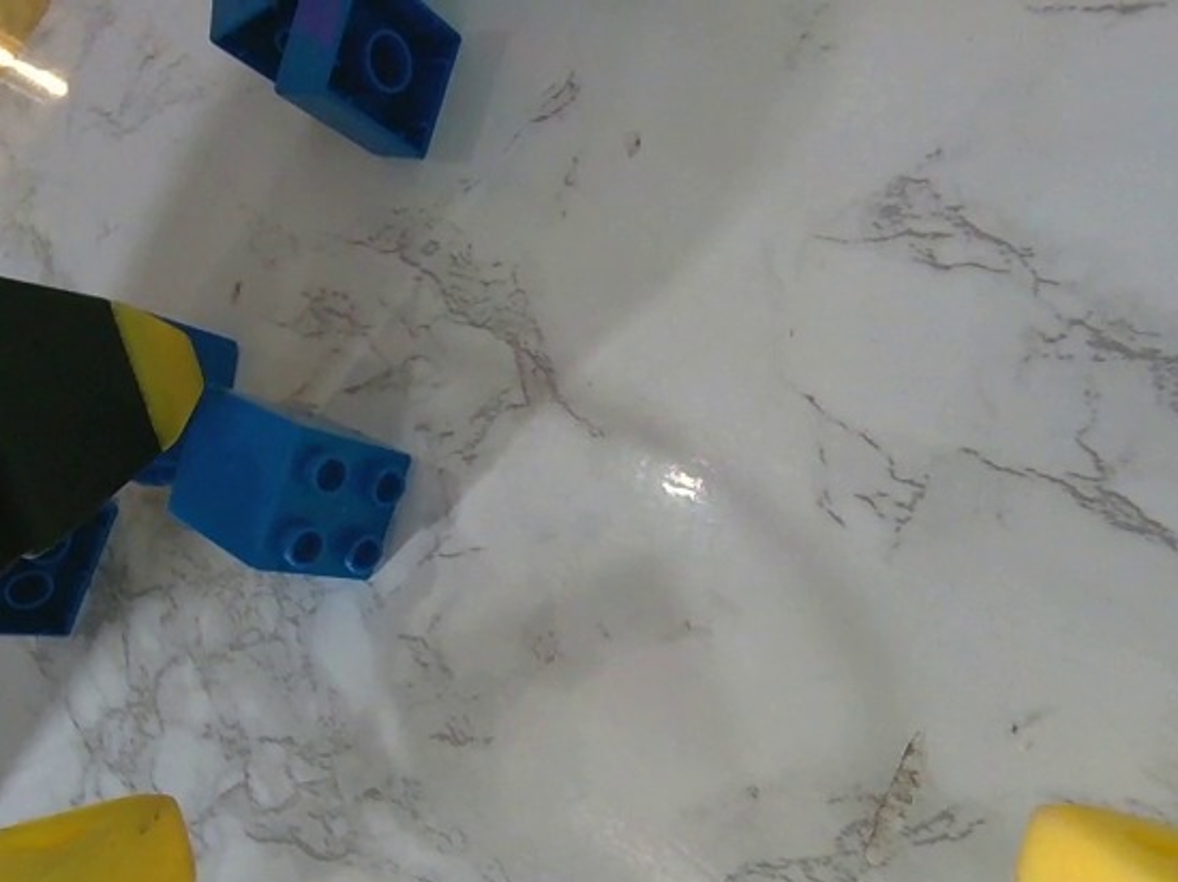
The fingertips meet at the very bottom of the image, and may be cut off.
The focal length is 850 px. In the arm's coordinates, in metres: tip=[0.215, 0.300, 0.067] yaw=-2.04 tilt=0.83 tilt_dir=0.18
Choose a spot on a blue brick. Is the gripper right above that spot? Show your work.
Blue brick: pixel (369, 63)
Going straight down, the gripper lands at: (791, 795)
Offset right in the picture ≈ -0.083 m
Offset up in the picture ≈ 0.157 m
Picture right, in the arm's axes = (cos(yaw), sin(yaw)) = (cos(-2.04), sin(-2.04)) = (-0.452, -0.892)
Picture up, in the arm's axes = (-sin(yaw), cos(yaw)) = (0.892, -0.452)
Move = offset right · picture right + offset up · picture up = -0.083 · (-0.452, -0.892) + 0.157 · (0.892, -0.452) = (0.178, 0.003) m
Target = tip + move = (0.215, 0.300) + (0.178, 0.003) = (0.393, 0.303) m
Distance to move = √(0.178² + 0.003²) = 0.178 m
Lined up (within 0.02 m)? 0.178 ≥ 0.02, so no
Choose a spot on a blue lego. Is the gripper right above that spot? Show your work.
Blue lego: pixel (296, 493)
Going straight down, the gripper lands at: (791, 795)
Offset right in the picture ≈ -0.095 m
Offset up in the picture ≈ 0.057 m
Picture right, in the arm's axes = (cos(yaw), sin(yaw)) = (cos(-2.04), sin(-2.04)) = (-0.452, -0.892)
Picture up, in the arm's axes = (-sin(yaw), cos(yaw)) = (0.892, -0.452)
Move = offset right · picture right + offset up · picture up = -0.095 · (-0.452, -0.892) + 0.057 · (0.892, -0.452) = (0.094, 0.059) m
Target = tip + move = (0.215, 0.300) + (0.094, 0.059) = (0.309, 0.359) m
Distance to move = √(0.094² + 0.059²) = 0.111 m
Lined up (within 0.02 m)? 0.111 ≥ 0.02, so no
